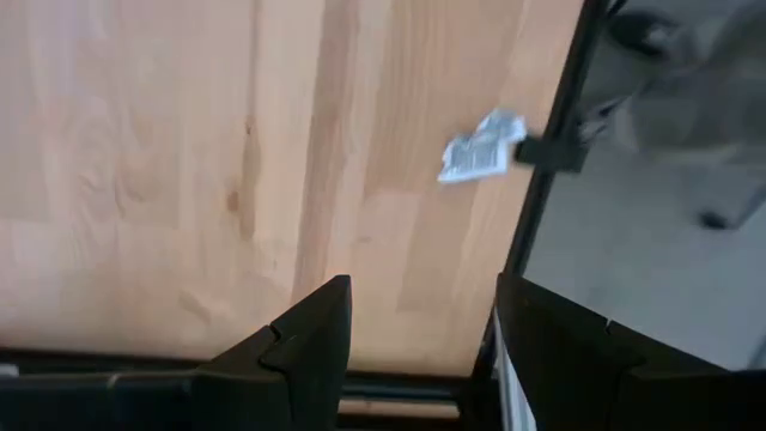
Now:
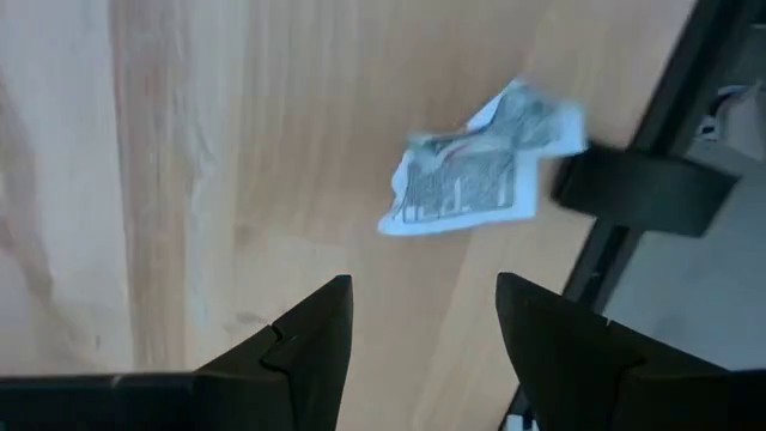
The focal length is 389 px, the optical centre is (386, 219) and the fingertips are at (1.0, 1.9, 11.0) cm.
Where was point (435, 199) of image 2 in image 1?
[464, 163]
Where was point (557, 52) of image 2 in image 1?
[511, 96]
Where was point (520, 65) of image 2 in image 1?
[497, 101]
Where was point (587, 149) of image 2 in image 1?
[526, 137]
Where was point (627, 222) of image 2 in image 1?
[547, 168]
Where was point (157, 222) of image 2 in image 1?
[321, 187]
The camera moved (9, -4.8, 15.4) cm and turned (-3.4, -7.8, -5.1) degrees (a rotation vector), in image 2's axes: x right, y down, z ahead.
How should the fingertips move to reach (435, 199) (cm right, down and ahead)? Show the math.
Match in image 1: (464, 163)
Lens distortion: small
Without the rotation = (464, 163) rotated by (3.4, 7.8, 5.1) degrees = (528, 147)
Parallax in x = 528 - 435 = 93 px
Pixels from centre = 528 - 386 = 142 px
Depth = (focal length * move right - pixels from centre * move ahead) / parallax = (389 * 9 - 142 * 15.4) / 93 = (3501 - 2186.8) / 93 = 1314.2 / 93 = 14.1 cm
Right of the camera = (x - centre x) * depth / focal length = (435 - 386) * 14.1 / 389 = 1.8 cm
Down from the camera = (y - centre y) * depth / focal length = (199 - 219) * 14.1 / 389 = -0.7 cm
Offset = (right, down, depth) - fingertips = (1.8, -0.7, 14.1) - (1.0, 1.9, 11.0) = (0.8, -2.6, 3.1) cm
Would closing now pinch that exact spot? no
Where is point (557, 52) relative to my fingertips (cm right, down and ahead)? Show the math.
Match in image 1: (511, 96)
Lens distortion: small
Without the rotation = (511, 96) rotated by (3.4, 7.8, 5.1) degrees = (589, 77)
Parallax in x = 589 - 557 = 32 px
Pixels from centre = 589 - 386 = 203 px
Depth = (focal length * move right - pixels from centre * move ahead) / parallax = (389 * 9 - 203 * 15.4) / 32 = (3501 - 3126.2) / 32 = 374.8 / 32 = 11.7 cm
Right of the camera = (x - centre x) * depth / focal length = (557 - 386) * 11.7 / 389 = 5.1 cm
Down from the camera = (y - centre y) * depth / focal length = (52 - 219) * 11.7 / 389 = -5.0 cm
Offset = (right, down, depth) - fingertips = (5.1, -5.0, 11.7) - (1.0, 1.9, 11.0) = (4.1, -6.9, 0.7) cm
Would closing now pinch that exact spot? no
